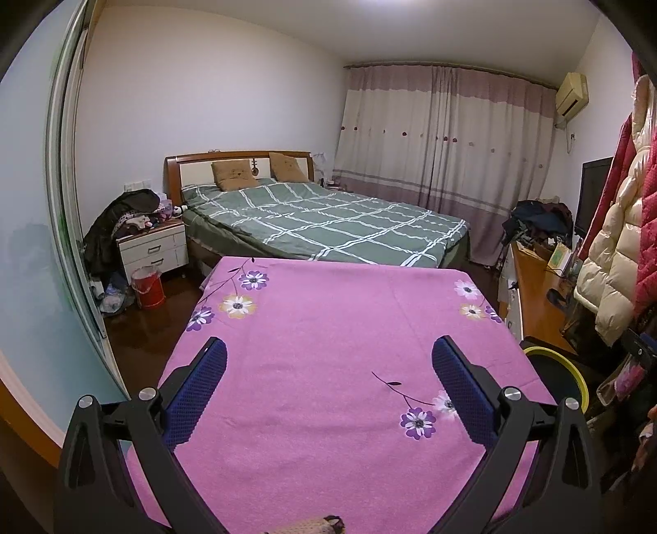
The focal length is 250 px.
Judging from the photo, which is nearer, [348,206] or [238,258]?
[238,258]

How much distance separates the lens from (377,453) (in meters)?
0.216

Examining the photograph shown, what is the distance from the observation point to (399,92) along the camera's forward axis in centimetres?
264.5

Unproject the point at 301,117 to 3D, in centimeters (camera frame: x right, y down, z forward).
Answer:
(-30.5, -195.1, 276.3)

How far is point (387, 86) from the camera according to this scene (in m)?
2.709

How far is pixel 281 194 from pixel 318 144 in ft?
4.518

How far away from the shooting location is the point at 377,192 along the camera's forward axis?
10.918 feet

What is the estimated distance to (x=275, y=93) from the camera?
2.336m

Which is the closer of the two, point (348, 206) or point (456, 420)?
point (456, 420)

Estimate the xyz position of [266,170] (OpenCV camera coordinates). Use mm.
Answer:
(-647, -1107, 2570)

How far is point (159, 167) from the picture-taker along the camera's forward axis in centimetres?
172.5

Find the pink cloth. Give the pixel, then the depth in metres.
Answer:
(329, 369), 0.329 metres

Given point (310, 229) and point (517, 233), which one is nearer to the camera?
point (310, 229)

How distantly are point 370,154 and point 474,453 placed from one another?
3.567 m

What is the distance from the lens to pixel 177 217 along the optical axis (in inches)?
71.77

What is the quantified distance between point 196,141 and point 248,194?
0.779m

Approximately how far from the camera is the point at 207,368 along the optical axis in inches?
3.49

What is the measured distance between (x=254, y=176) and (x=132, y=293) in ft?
5.523
